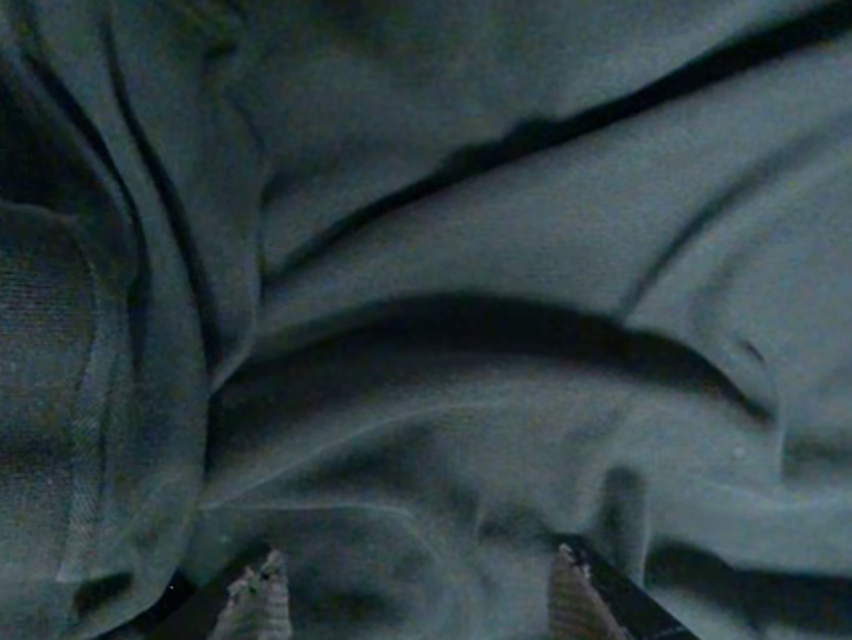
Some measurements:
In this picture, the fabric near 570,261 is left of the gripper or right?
Right
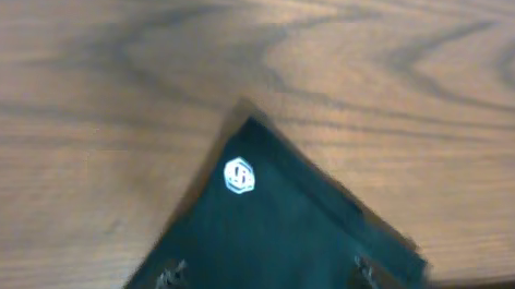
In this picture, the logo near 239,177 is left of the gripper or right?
Left
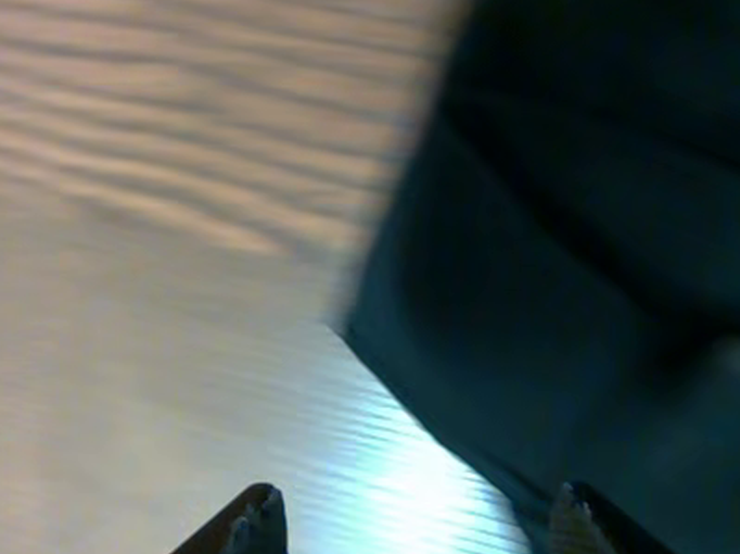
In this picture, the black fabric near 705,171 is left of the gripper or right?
Right
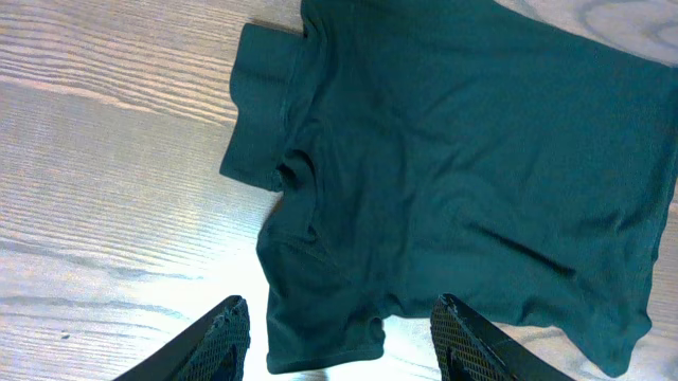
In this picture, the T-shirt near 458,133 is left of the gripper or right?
Right
